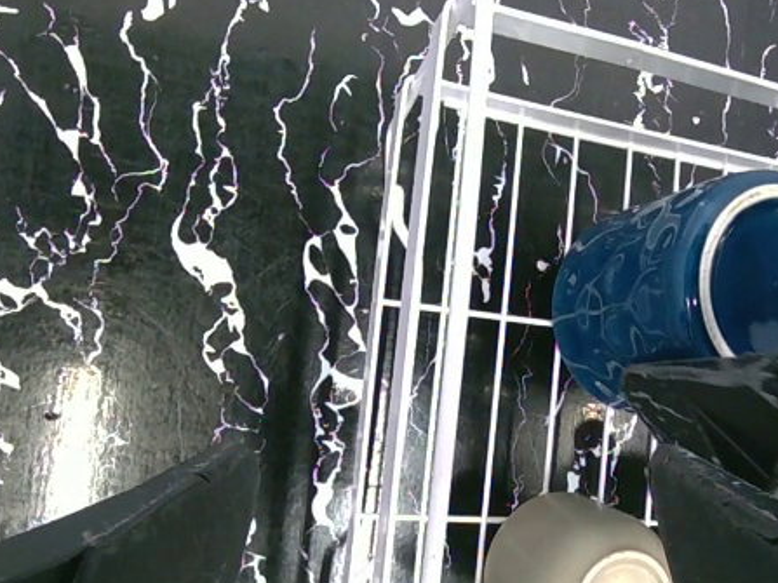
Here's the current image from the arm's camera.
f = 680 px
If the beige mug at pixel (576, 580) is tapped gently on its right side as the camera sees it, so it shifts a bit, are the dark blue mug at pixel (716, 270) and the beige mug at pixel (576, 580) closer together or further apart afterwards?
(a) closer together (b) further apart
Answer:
(b) further apart
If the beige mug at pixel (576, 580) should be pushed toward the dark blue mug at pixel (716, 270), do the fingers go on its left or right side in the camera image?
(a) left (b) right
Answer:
(a) left
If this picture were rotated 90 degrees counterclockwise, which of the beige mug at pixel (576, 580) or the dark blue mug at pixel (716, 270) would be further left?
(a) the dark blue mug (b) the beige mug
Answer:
(a) the dark blue mug
